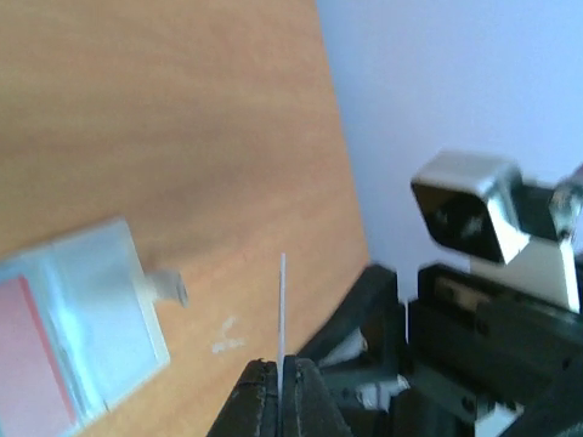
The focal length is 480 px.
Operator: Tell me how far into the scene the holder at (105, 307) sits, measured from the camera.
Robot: 11 in
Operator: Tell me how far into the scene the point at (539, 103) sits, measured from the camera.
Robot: 24 in
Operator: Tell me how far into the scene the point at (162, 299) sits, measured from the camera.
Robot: 13 in
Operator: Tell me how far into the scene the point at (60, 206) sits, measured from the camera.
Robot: 11 in
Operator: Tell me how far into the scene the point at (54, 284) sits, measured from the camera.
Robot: 10 in
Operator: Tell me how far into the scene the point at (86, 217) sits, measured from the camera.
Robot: 11 in
